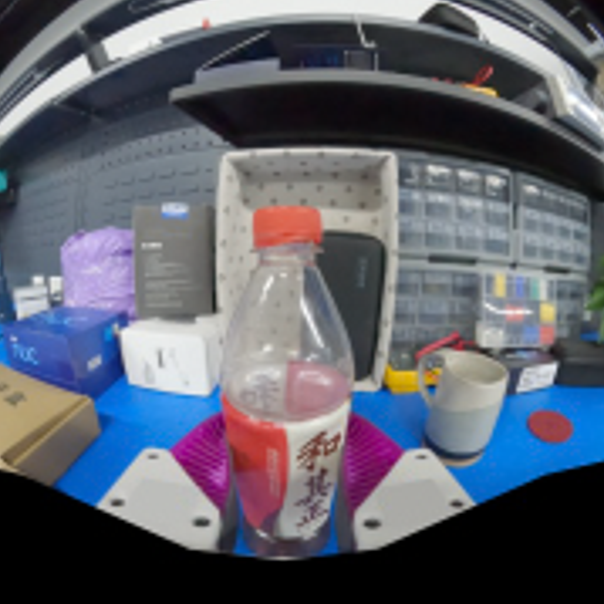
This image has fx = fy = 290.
Input: Does the camera see point (x=528, y=237) at a greater distance than point (x=406, y=102)? Write 1 for yes and 0 for no.
Output: 1
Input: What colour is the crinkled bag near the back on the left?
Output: The bag is light purple.
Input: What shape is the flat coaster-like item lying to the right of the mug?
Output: Round, like a disc
Input: Let me know the depth of the orange-red cap located at (x=291, y=227).
Output: It's about 103 mm away.
Input: What's the camera depth reading for the small grey cup located at (x=467, y=406)?
Output: Looks like 232 mm.
Input: please estimate depth for point (x=113, y=328)
Output: Roughly 396 mm from the viewpoint.
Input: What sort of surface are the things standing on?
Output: They are standing on a bright blue work surface.
